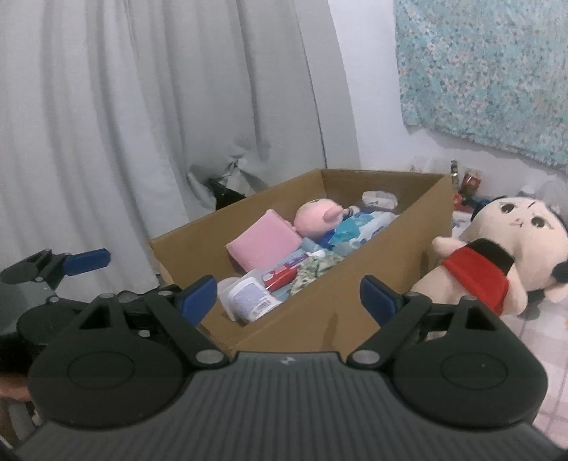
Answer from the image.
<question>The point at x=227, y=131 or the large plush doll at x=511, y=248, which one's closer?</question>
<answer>the large plush doll at x=511, y=248</answer>
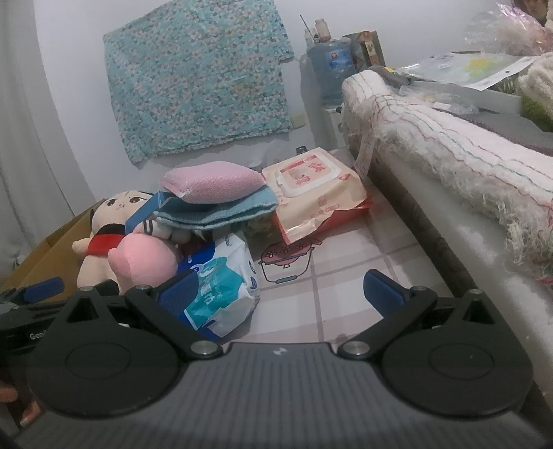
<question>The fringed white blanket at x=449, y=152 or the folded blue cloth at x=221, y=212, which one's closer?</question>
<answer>the fringed white blanket</answer>
